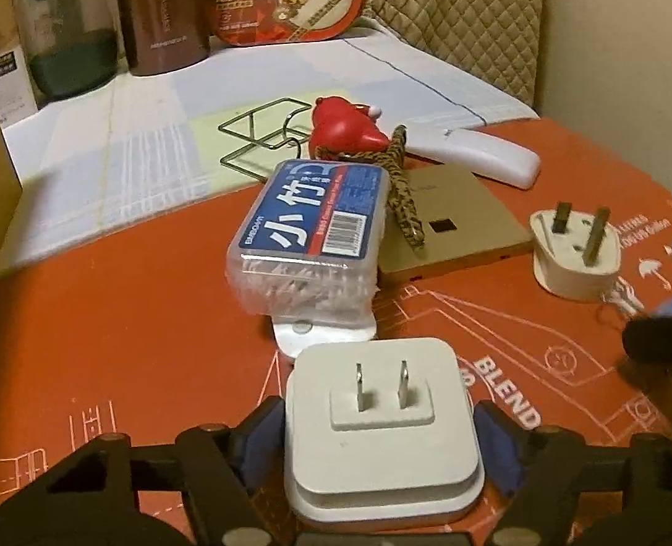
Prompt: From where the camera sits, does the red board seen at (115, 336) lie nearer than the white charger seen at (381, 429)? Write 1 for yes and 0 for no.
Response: 0

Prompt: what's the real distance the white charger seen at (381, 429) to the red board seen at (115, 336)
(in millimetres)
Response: 143 millimetres

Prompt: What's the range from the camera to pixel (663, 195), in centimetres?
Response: 27.4 centimetres

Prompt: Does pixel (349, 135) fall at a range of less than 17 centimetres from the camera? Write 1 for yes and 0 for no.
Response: 0

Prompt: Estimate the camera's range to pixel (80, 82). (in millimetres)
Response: 476 millimetres

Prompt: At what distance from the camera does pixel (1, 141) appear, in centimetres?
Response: 28.0 centimetres

